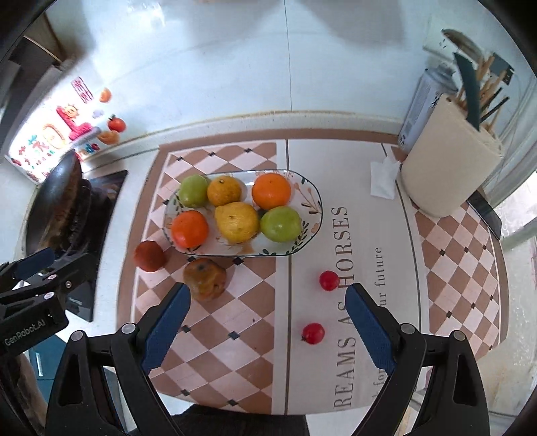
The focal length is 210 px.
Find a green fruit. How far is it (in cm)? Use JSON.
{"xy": [280, 223], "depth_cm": 29.3}
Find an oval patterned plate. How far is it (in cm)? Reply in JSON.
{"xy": [304, 200], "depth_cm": 34.8}
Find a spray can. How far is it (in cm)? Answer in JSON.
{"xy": [412, 126], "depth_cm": 32.1}
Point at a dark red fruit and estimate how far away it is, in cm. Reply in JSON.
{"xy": [314, 332], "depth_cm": 25.6}
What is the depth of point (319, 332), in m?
0.256
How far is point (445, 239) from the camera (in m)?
0.300
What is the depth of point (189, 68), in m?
0.292
